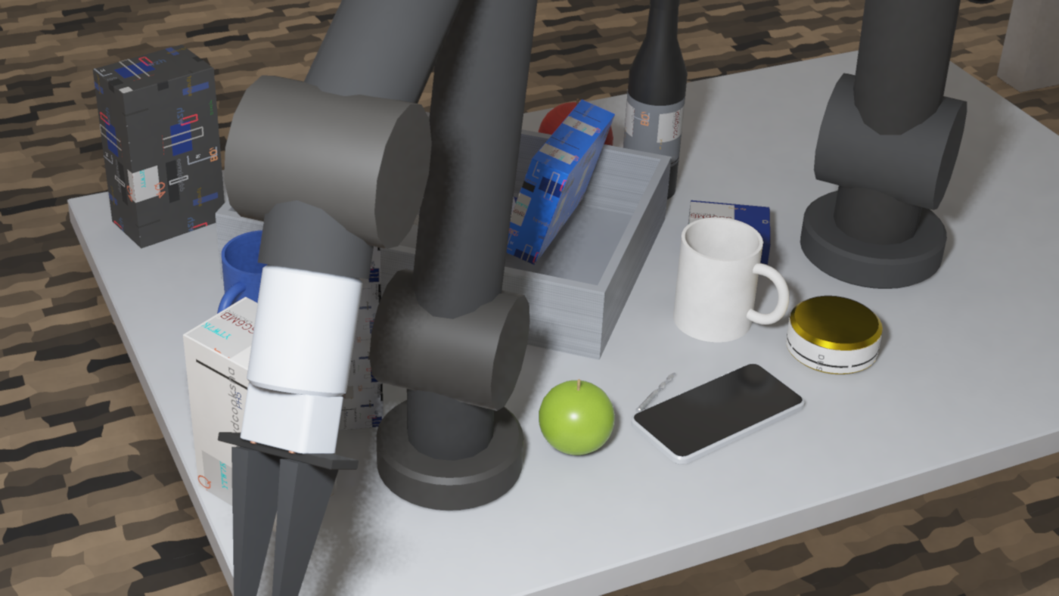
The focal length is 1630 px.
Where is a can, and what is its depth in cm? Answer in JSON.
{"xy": [833, 334], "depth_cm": 148.2}
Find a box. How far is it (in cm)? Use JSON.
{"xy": [160, 144], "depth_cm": 157.5}
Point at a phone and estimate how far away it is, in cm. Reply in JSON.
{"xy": [716, 413], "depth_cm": 142.5}
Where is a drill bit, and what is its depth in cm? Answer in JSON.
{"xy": [654, 393], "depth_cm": 144.9}
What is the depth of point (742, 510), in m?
1.334
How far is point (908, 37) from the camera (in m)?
1.468
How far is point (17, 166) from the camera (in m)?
2.988
